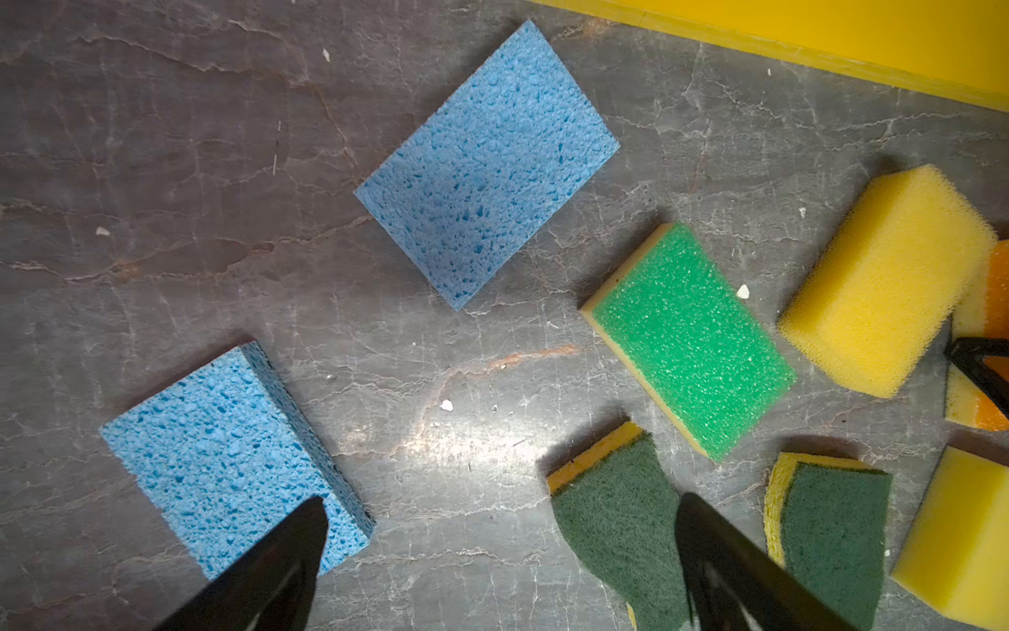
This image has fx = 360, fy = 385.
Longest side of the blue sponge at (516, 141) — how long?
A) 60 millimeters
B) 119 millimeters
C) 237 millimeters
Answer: B)
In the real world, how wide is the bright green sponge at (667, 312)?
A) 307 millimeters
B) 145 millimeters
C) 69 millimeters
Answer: C)
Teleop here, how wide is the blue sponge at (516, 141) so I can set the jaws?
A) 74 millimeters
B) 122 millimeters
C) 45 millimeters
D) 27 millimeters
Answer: A)
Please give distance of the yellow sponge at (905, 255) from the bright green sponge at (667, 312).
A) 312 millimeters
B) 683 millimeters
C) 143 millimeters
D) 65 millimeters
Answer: C)
